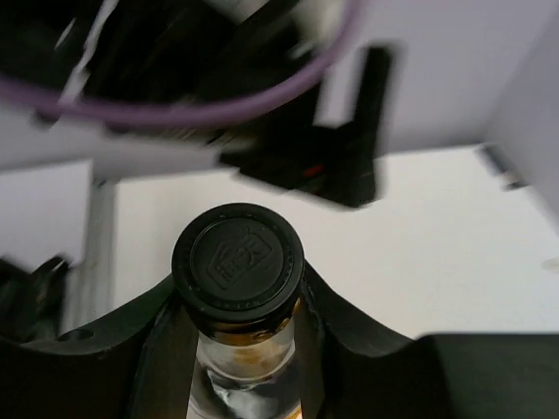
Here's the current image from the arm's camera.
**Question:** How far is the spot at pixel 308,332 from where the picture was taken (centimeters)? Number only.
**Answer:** 8.9

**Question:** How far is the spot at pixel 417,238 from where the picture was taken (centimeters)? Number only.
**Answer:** 61.2

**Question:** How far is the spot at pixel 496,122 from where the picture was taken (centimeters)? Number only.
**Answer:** 74.9

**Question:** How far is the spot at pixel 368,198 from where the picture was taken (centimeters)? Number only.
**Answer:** 27.1

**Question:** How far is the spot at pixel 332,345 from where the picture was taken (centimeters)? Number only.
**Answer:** 6.9

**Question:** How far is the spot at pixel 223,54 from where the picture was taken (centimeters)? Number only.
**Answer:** 15.7

